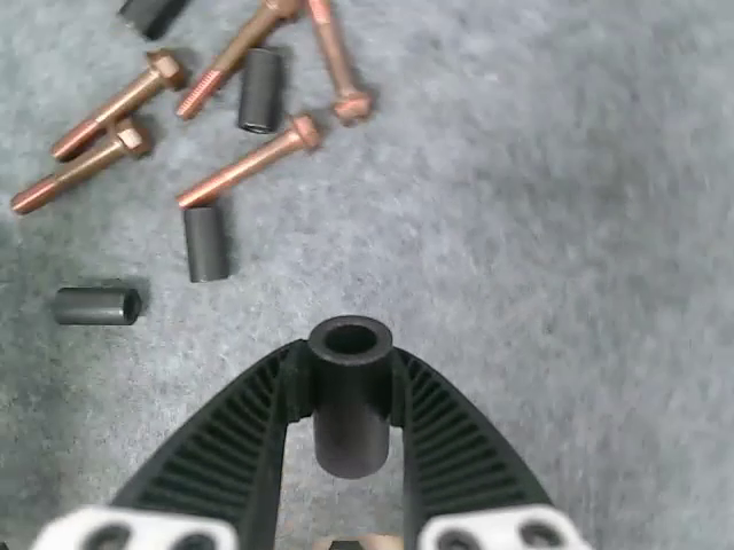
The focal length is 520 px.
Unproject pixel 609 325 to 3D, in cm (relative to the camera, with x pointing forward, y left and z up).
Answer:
(24.8, -11.1, -2.4)

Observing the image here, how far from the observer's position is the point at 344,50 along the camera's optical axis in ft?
0.801

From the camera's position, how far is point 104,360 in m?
0.259

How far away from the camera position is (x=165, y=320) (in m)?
0.256

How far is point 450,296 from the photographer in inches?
9.84

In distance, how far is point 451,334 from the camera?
251mm

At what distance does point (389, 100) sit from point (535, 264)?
10.4 cm

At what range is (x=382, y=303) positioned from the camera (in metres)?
0.252

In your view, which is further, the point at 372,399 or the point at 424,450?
the point at 372,399

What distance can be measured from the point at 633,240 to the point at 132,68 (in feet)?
0.827

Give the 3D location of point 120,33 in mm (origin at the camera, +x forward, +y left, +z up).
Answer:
(248, 123, 116)

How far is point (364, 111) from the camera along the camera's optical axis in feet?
0.762

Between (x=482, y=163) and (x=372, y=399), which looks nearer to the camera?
(x=372, y=399)

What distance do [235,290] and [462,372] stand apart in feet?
0.388

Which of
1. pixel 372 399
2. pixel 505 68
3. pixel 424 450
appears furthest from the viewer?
pixel 505 68

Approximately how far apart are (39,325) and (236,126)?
0.140 metres

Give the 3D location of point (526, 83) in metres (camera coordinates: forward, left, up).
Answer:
(0.242, -0.070, 0.090)

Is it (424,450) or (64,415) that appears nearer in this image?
(424,450)

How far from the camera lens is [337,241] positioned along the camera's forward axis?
250 mm

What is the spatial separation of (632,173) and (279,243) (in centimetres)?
17.0

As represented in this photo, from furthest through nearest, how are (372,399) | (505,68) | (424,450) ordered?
1. (505,68)
2. (372,399)
3. (424,450)

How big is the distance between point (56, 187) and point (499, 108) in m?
0.212

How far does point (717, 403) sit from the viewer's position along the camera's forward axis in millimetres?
249
